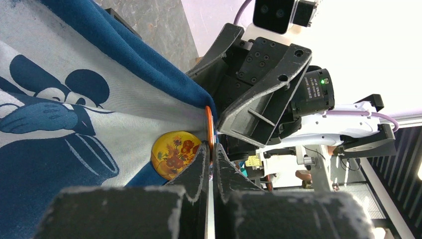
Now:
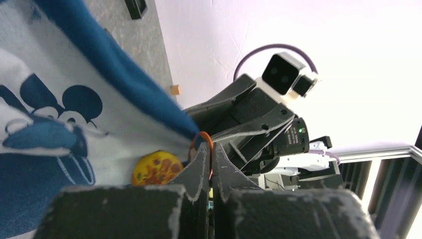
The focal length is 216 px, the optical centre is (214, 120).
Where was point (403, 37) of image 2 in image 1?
out of view
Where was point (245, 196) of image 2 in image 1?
on the gripper
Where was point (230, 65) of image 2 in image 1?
hidden
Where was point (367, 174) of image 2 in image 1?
out of view
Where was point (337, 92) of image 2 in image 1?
[390, 47]
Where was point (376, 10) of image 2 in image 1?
out of view
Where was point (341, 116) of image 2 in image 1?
[395, 75]
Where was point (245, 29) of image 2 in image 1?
out of view
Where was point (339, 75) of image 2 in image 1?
[394, 25]
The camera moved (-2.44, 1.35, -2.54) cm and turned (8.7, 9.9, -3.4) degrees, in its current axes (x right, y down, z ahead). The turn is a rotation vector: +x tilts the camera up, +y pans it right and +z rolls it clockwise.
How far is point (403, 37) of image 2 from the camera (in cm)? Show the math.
In image 1: out of view, so can't triangulate
Depth by eye ≈ 69.0 cm
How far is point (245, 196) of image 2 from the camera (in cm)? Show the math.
In image 1: it moves with the camera, so can't triangulate
Depth by eye ≈ 3.3 cm
